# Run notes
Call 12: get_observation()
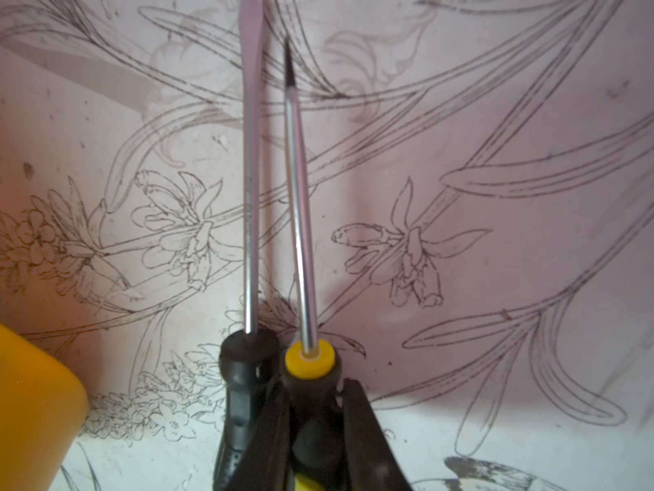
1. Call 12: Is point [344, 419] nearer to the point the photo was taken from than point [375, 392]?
yep
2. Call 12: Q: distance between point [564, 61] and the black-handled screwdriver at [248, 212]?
about 9.7cm
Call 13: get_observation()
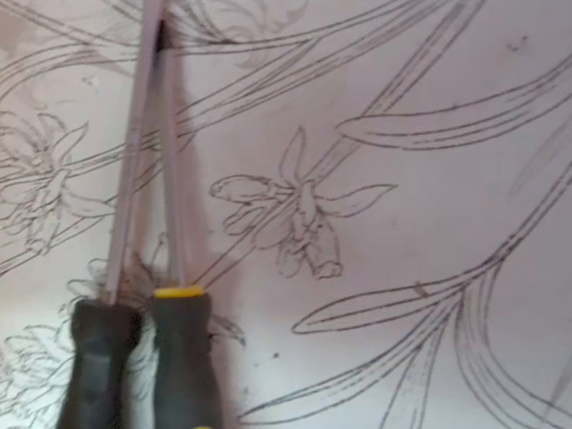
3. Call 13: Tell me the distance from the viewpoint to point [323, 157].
about 17.6cm
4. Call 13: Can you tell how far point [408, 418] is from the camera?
about 17.6cm
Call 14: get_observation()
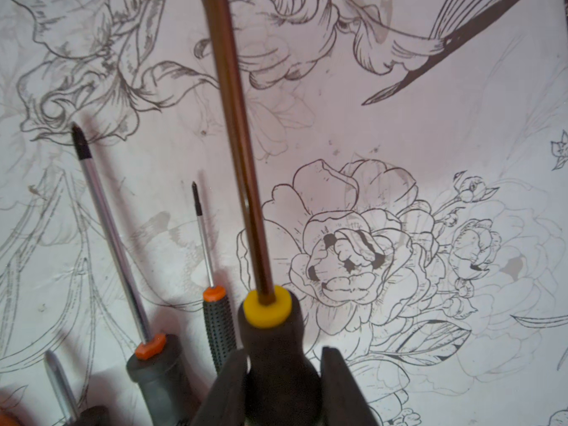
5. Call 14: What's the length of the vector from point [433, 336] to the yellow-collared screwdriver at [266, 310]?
about 12.9cm
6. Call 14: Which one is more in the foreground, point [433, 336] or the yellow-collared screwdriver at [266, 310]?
the yellow-collared screwdriver at [266, 310]
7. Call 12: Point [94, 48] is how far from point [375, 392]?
about 15.2cm
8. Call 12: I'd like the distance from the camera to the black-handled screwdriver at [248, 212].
about 9.4cm
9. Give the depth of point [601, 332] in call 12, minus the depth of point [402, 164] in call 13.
-8.9cm
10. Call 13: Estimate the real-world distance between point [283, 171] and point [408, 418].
about 6.9cm
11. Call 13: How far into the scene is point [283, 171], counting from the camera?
about 17.5cm
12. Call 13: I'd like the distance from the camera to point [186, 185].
about 17.4cm
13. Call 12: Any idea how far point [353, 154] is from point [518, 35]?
about 5.0cm
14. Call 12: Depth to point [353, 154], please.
about 8.6cm
